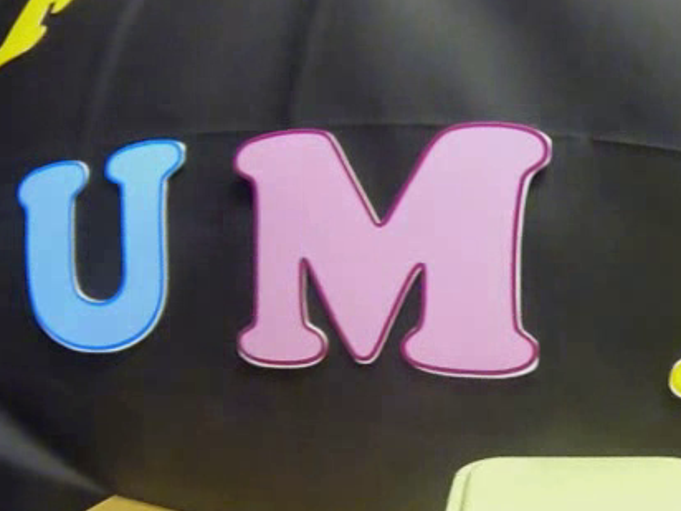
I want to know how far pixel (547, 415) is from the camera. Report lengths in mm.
527 millimeters
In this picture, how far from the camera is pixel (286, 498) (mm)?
696 millimeters
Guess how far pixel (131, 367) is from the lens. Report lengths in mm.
704 millimeters
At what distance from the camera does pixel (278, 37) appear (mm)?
594 millimeters
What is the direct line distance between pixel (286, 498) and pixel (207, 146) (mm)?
541 millimeters
